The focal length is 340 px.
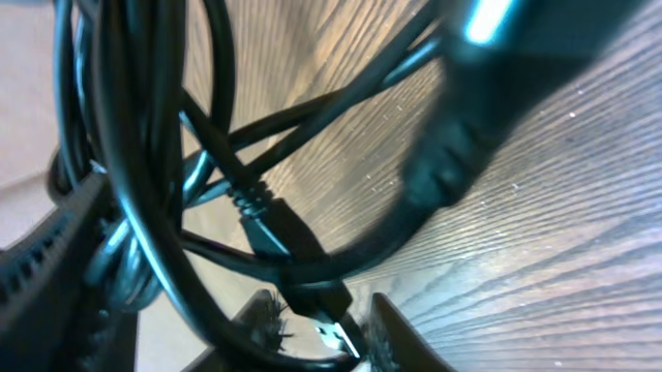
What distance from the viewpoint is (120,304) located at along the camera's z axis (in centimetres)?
9.8

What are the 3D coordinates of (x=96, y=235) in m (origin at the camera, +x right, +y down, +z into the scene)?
(-0.069, 0.015, 0.099)

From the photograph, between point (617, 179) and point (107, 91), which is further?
point (617, 179)

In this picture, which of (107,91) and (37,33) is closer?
(107,91)

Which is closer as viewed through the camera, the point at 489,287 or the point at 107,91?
the point at 107,91

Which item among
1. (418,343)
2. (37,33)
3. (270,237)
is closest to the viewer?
(418,343)

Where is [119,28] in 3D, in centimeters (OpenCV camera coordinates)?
(-4.2, -3.1, 6.7)

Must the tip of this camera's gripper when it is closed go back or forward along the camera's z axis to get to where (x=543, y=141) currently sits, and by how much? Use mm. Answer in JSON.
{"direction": "forward", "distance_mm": 44}

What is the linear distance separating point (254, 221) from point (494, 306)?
0.624ft

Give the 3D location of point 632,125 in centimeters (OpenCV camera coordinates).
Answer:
(10.5, -2.0, 11.5)

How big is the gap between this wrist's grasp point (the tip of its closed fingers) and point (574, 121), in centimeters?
11.5

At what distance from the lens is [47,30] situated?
0.485 meters

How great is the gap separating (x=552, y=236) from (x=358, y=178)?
12.5 centimetres

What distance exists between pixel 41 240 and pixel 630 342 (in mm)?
248

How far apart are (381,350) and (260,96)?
24.6cm

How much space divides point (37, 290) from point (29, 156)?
31.91 inches

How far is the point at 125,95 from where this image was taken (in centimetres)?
6.7

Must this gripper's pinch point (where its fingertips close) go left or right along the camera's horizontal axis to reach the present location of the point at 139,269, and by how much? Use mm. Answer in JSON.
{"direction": "left", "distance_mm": 51}

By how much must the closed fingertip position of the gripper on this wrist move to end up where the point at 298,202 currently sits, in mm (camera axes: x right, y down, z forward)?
(-30, -17, 244)

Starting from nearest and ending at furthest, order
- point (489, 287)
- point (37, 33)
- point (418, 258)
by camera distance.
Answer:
point (489, 287) < point (418, 258) < point (37, 33)

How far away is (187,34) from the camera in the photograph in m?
0.319

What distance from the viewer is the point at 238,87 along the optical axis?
0.986 feet

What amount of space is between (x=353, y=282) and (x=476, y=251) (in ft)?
0.573

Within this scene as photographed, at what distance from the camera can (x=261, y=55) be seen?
0.819 ft

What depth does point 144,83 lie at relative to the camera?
69 mm

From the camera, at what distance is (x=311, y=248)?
0.317 feet

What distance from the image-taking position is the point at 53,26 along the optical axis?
1.596 feet
